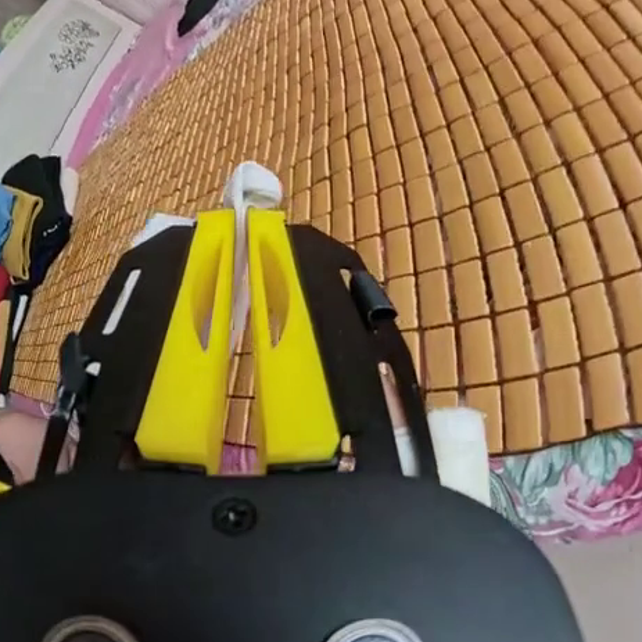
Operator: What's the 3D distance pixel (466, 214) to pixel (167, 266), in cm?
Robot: 26 cm
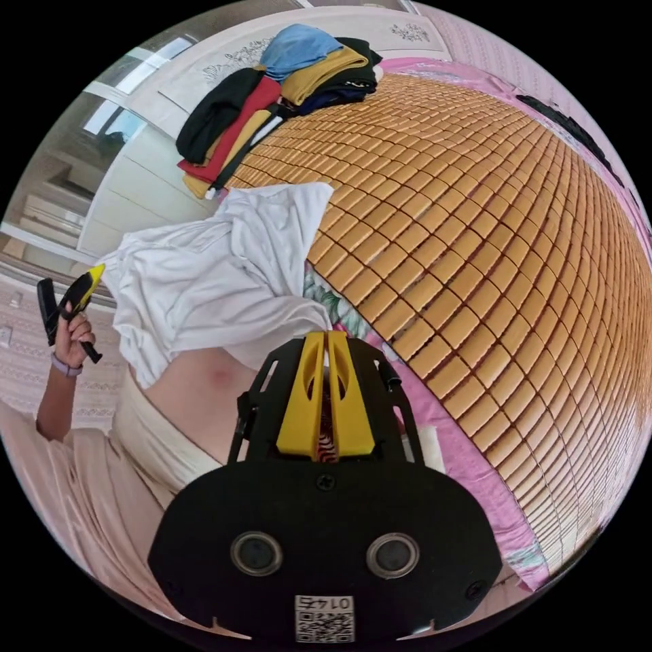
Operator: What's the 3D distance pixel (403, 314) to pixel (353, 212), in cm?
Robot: 16 cm
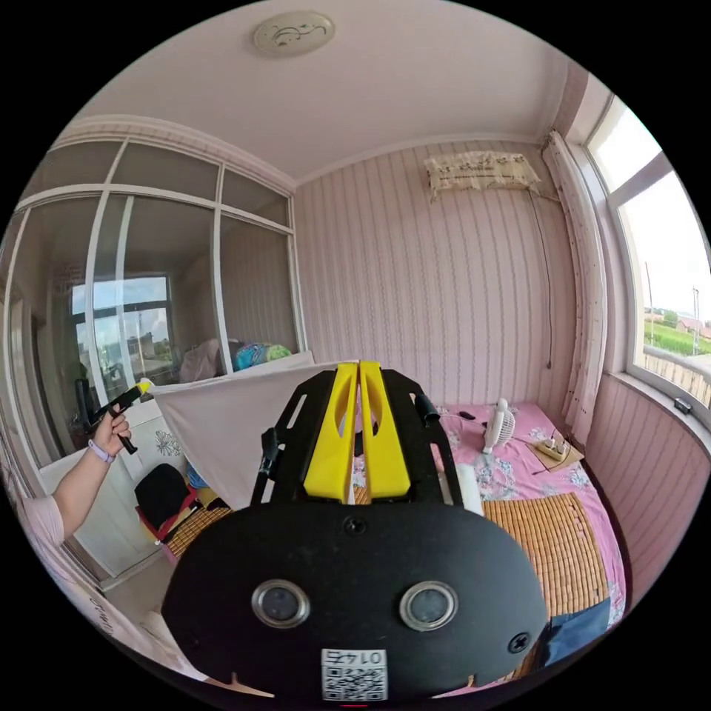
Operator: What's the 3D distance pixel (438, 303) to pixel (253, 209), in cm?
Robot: 198 cm
